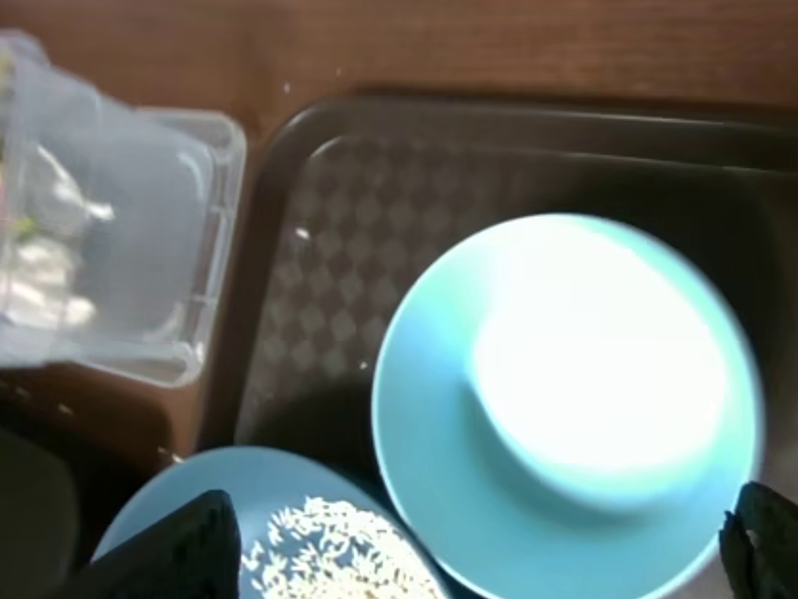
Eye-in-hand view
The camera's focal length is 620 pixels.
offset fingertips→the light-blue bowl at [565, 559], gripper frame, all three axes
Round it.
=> Right 3 cm, then down 9 cm, then forward 8 cm.
